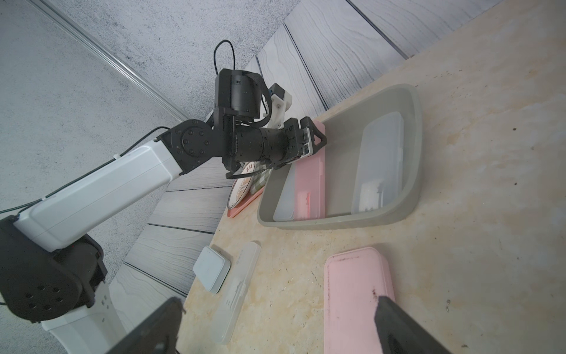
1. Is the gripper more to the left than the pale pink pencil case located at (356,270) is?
yes
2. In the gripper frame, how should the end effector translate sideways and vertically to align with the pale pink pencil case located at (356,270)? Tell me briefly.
You'd move 10.2 cm to the right and 12.5 cm down.
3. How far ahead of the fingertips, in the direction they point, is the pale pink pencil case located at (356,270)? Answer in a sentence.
For the fingertips to be even with the pale pink pencil case located at (356,270), the arm must advance 13.0 cm.
